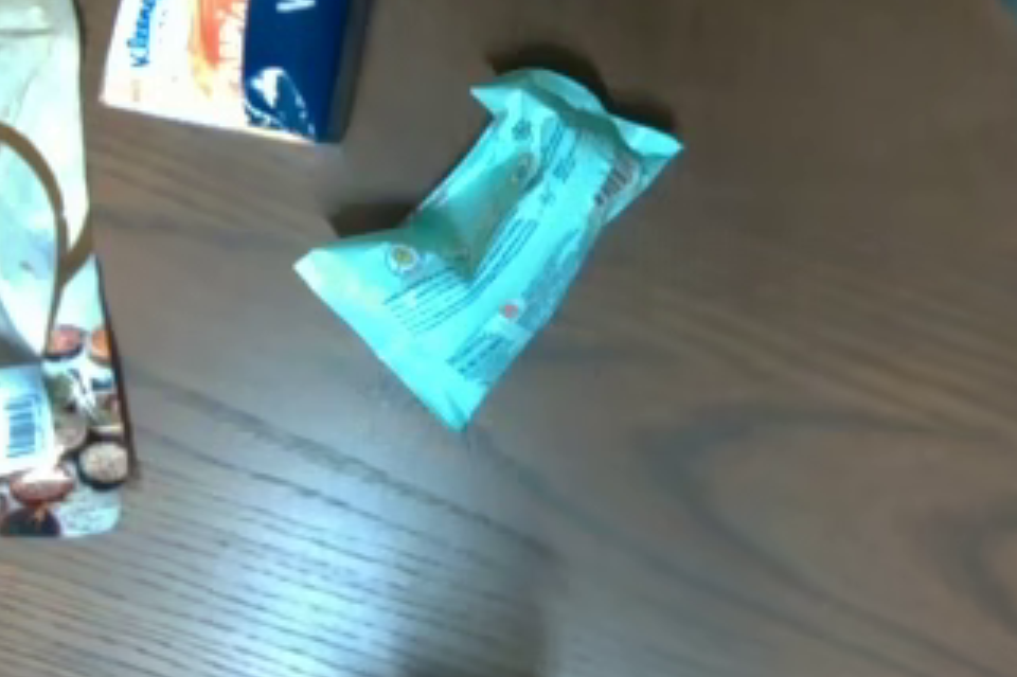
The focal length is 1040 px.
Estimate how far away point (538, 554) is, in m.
0.384
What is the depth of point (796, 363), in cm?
38.0
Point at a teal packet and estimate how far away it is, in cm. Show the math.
Location: (449, 287)
Edges: (374, 352), (610, 116)
Size in pixels = sqrt((610 - 374)^2 + (352 - 116)^2) = 334 px
Actual size ≈ 11.5 cm
Distance = focal length * actual size / size in pixels = 1040 * 11.5 / 334 = 35.8 cm
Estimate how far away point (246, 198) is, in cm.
39.0
